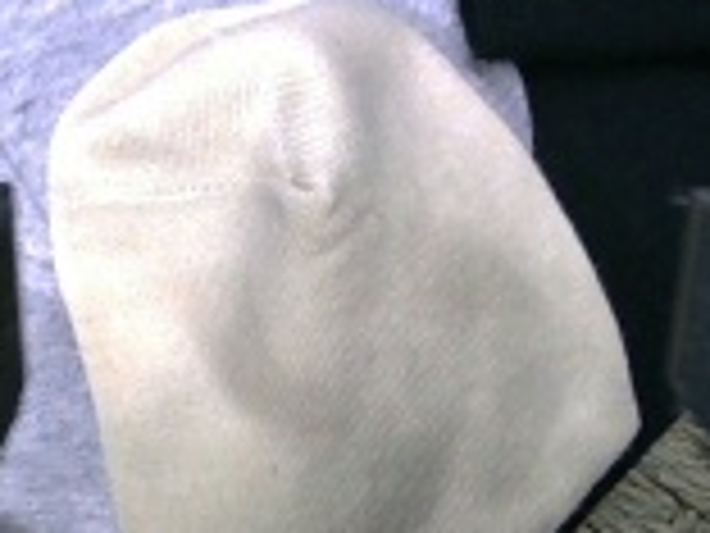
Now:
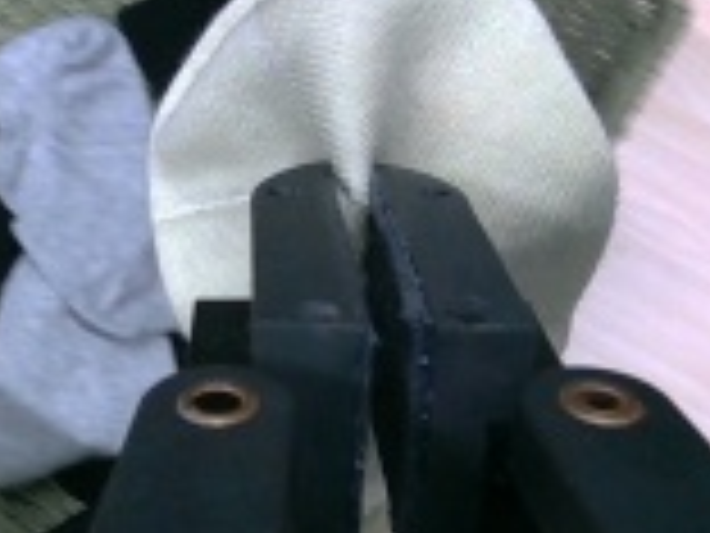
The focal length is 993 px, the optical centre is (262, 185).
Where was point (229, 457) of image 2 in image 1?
on the gripper
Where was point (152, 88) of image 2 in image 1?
out of view
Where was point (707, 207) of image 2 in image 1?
out of view
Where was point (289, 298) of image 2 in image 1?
on the gripper
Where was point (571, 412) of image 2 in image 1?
on the gripper
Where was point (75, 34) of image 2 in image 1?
out of view
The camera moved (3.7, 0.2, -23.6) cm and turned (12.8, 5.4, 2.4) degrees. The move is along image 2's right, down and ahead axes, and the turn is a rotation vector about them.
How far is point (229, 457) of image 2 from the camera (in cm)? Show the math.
In image 1: it moves with the camera, so can't triangulate
Estimated depth ≈ 6.8 cm
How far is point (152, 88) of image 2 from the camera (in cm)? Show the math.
In image 1: out of view, so can't triangulate
Estimated depth ≈ 41.4 cm
